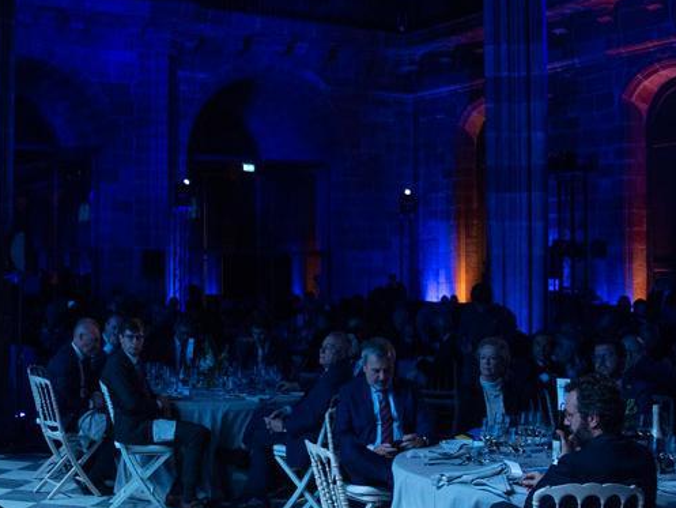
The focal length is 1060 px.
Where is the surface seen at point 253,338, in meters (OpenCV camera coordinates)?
(-0.94, 0.93, 11.64)

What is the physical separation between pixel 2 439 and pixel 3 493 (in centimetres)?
215

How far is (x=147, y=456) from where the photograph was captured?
27.4ft

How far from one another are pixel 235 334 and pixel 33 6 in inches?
353

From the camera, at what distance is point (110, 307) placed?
13.4 m

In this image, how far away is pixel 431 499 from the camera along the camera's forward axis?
5.67 metres

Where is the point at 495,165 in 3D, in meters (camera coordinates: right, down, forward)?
(2.02, -1.16, 14.33)

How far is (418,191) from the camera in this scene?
24.4 metres

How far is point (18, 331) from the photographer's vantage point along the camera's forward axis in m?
12.4

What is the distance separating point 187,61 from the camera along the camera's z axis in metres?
21.7

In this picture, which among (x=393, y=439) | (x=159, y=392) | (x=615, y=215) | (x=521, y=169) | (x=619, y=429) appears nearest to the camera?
(x=619, y=429)

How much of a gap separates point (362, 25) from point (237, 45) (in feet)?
10.2

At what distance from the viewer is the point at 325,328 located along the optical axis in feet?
39.7

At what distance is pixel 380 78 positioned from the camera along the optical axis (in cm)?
2443

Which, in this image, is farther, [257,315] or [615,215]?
[615,215]

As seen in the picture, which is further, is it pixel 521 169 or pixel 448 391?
pixel 521 169

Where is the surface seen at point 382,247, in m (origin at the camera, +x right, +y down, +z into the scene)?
(0.97, -0.16, 24.38)

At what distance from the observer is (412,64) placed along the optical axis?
964 inches

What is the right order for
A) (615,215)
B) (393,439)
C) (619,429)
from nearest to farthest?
(619,429)
(393,439)
(615,215)

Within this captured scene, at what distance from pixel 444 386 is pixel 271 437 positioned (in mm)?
2443

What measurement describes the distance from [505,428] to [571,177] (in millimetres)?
14444

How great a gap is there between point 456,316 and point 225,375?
165 inches

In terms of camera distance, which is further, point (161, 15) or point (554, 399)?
point (161, 15)
